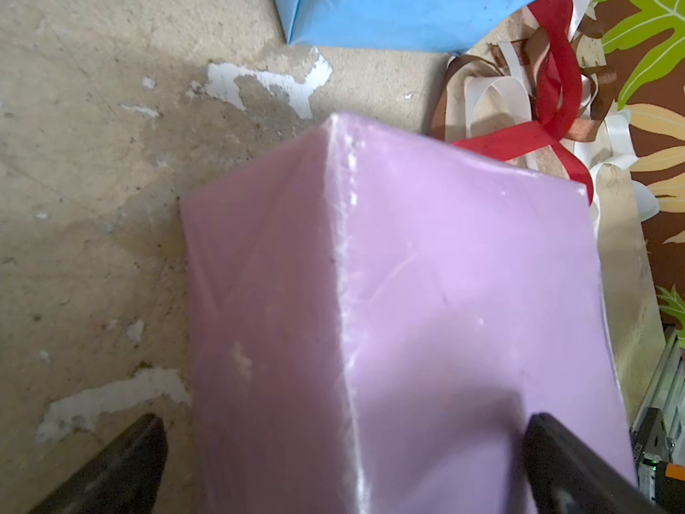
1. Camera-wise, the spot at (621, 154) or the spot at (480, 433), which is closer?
spot at (480, 433)
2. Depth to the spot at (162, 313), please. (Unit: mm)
116
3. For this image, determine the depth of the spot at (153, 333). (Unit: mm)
114
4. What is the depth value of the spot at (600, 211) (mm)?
397
